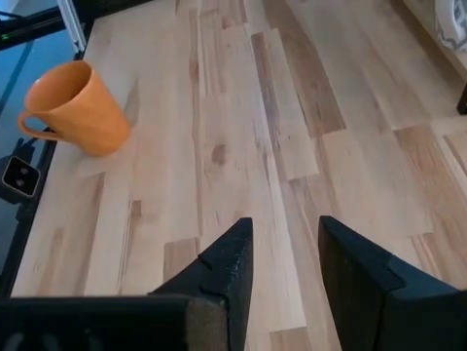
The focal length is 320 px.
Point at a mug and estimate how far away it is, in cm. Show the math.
Location: (96, 126)
Edge pixels: (69, 141), (92, 68)
Apparent size = sqrt((92 - 69)**2 + (141 - 68)**2) = 77 px
Physical size ~ 9.5 cm
Depth = focal length * physical size / apparent size = 320 * 9.5 / 77 = 39.5 cm
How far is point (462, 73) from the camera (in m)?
0.314
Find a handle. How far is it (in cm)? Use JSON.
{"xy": [47, 136], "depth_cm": 41.1}
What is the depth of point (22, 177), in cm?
39.9
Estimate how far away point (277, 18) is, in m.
0.508
